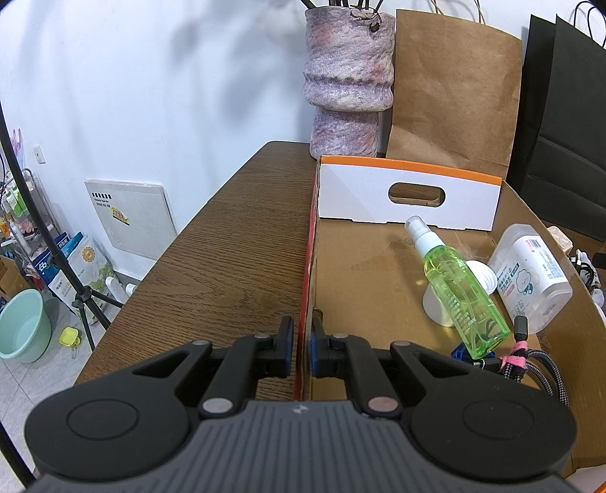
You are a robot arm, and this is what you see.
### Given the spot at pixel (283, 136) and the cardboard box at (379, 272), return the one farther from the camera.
the spot at pixel (283, 136)

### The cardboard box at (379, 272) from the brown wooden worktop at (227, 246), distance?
roughly 15.5 cm

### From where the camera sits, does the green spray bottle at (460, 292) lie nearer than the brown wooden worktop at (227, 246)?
yes

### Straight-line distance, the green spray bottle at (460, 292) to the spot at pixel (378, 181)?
roughly 15.6 cm

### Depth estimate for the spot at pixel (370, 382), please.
roughly 6.7 cm

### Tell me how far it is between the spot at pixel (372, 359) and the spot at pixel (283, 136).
roughly 52.6 cm

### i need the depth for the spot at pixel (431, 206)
roughly 29.5 cm

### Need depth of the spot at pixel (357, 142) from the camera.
roughly 38.9 cm

